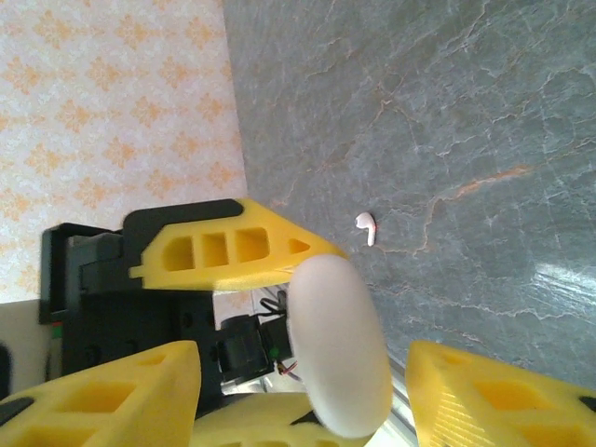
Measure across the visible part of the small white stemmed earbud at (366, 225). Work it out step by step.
Real size ≈ 2.7 cm
Edges: (360, 214), (374, 238)
Apparent size = √((374 - 360)² + (238 - 214)²) = 28 px
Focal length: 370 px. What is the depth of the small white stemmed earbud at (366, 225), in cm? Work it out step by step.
Distance = focal length · real size / apparent size = 370 · 2.7 / 28 = 35.7 cm
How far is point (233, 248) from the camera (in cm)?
11.3
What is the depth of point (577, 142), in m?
0.176
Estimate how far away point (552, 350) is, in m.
0.208
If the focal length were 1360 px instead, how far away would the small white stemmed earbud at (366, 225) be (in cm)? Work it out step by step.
Distance = focal length · real size / apparent size = 1360 · 2.7 / 28 = 131.1 cm
